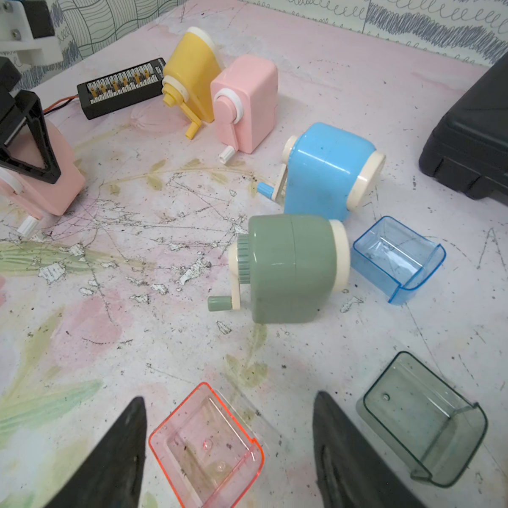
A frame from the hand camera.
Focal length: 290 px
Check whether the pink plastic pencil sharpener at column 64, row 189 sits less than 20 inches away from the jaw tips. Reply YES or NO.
YES
